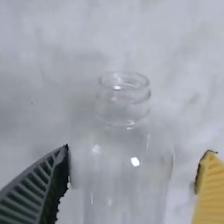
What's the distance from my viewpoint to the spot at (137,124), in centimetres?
12.9 cm, roughly.
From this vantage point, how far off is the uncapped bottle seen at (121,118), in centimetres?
Close to 12.7 cm.
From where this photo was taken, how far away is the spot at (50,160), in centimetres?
Maybe 11.6 cm.
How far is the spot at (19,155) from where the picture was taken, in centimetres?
Depth: 13.9 cm.
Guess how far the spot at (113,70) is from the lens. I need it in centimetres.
Estimated at 12.1 cm.
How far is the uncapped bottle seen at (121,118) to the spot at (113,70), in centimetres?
Straight line: 2.2 cm.
